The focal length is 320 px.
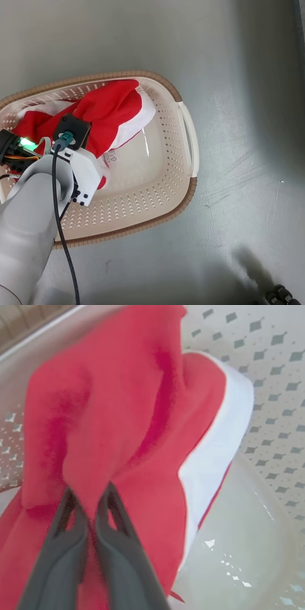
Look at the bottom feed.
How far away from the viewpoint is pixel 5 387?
0.137 metres

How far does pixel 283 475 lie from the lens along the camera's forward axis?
0.225 m

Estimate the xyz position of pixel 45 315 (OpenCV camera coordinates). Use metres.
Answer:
(-0.043, -0.058, 0.125)

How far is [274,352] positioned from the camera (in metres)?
0.175

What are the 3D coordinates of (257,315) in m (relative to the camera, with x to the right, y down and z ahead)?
(0.050, -0.069, 0.164)

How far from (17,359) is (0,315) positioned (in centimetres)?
2.0

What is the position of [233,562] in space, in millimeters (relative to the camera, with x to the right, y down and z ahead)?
(63, 83, 256)

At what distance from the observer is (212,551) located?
26.2 centimetres

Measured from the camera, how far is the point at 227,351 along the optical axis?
18.7cm

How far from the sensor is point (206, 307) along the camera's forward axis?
0.167m

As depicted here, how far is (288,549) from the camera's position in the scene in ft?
0.781

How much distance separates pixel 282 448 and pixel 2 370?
0.171 meters

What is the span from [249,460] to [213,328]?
102mm

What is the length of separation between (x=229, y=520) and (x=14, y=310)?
214mm

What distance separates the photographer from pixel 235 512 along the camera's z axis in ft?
0.856

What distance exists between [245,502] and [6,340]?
0.206m

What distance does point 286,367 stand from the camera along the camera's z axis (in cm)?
17.8

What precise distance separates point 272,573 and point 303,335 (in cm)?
16.4
